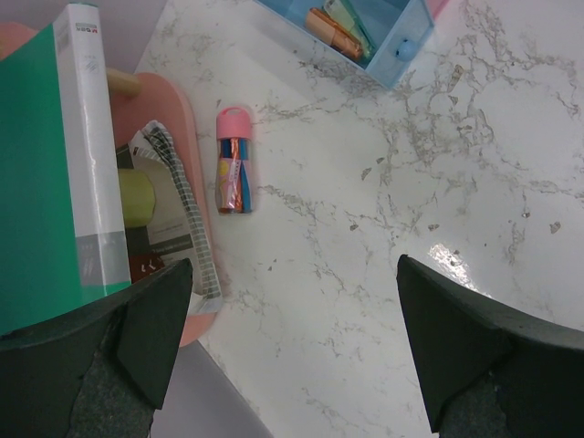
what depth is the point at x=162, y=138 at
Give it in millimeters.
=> 448 mm
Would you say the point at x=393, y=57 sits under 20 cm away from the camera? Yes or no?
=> No
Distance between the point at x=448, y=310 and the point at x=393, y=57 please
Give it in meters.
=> 0.30 m
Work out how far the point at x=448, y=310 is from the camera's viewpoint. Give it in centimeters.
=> 10 cm
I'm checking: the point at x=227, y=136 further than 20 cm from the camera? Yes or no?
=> Yes
